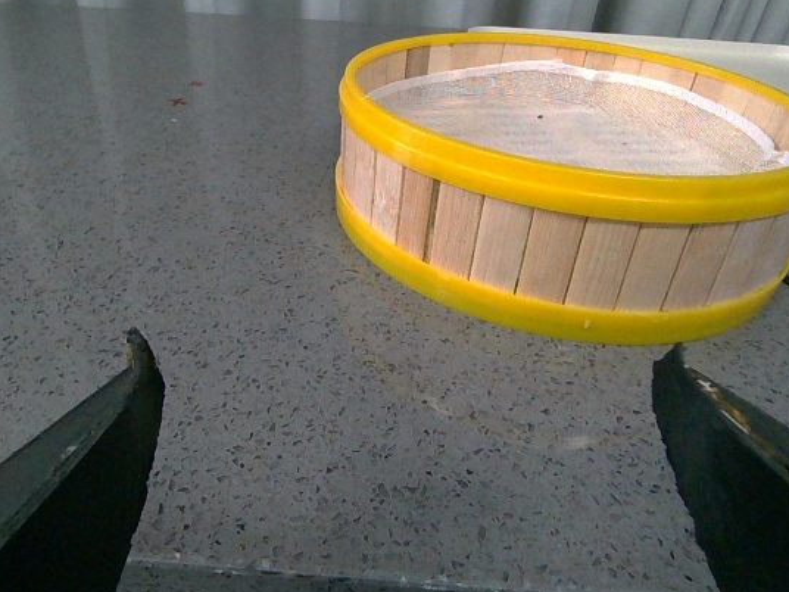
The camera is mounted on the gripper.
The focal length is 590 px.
The forward distance from the fingertips along the tool axis to the yellow-rimmed steamer basket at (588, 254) is 9.9 cm.
To reach the yellow-rimmed steamer basket, the hand has to go right.
